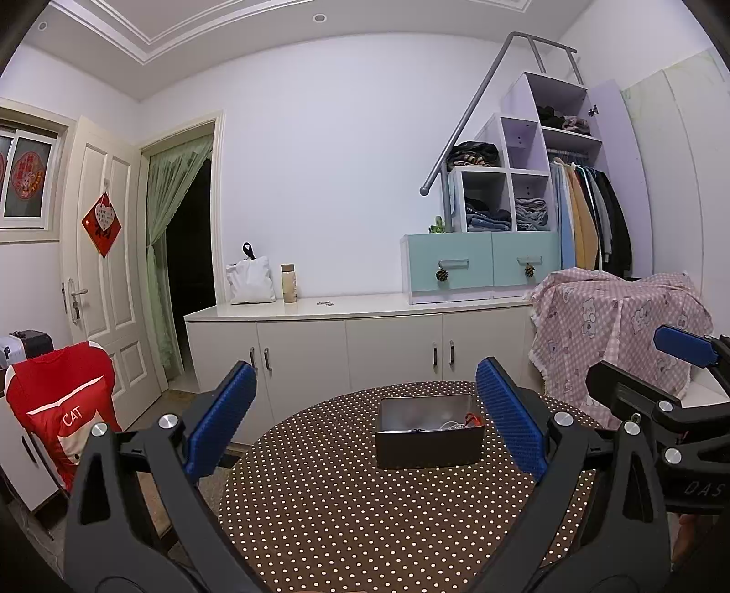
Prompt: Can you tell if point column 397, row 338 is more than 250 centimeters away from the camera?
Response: No.

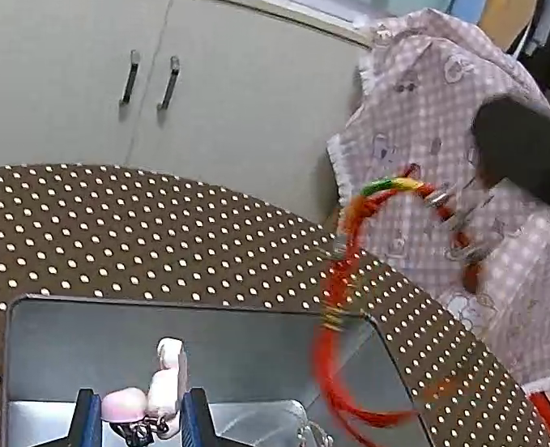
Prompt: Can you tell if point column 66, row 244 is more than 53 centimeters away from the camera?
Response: No.

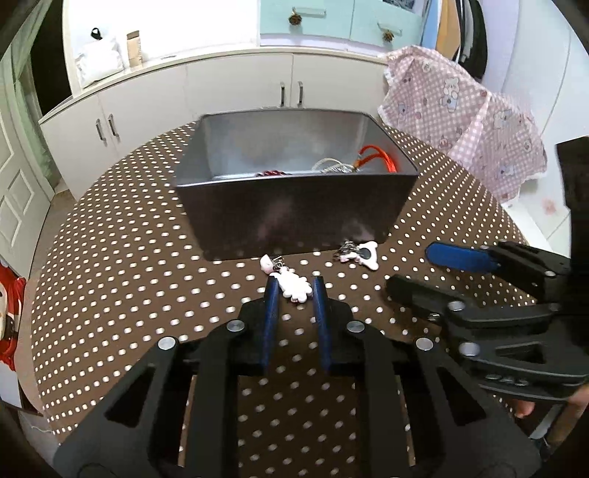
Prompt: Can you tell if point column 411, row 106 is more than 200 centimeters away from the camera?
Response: No.

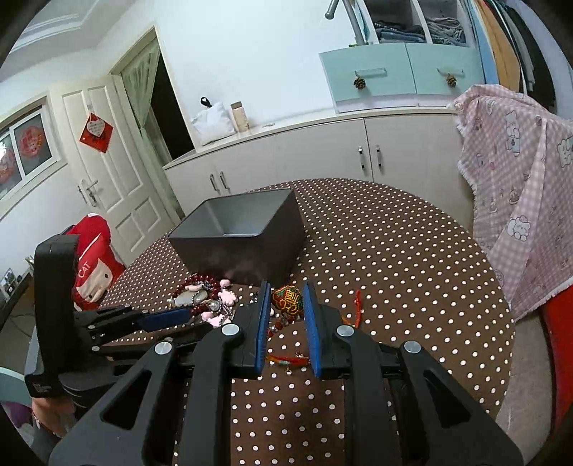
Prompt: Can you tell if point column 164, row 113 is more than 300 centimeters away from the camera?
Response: No.

